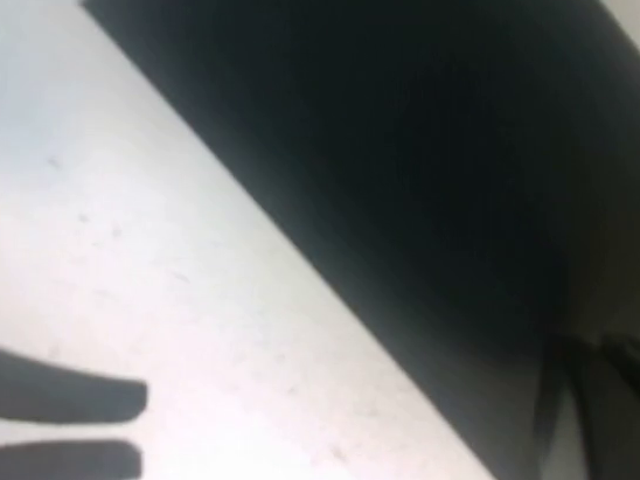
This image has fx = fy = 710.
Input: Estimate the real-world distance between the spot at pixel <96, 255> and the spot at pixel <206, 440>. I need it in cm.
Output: Around 5.7 centimeters, point to point.
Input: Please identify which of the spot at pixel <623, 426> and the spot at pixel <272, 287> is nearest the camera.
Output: The spot at pixel <623, 426>, I think.
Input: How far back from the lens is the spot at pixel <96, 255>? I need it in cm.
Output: It's about 18.6 centimeters away.
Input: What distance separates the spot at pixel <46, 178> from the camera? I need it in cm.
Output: It's 18.7 centimeters away.
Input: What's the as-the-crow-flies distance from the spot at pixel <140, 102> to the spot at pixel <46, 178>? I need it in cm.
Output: The distance is about 3.4 centimeters.
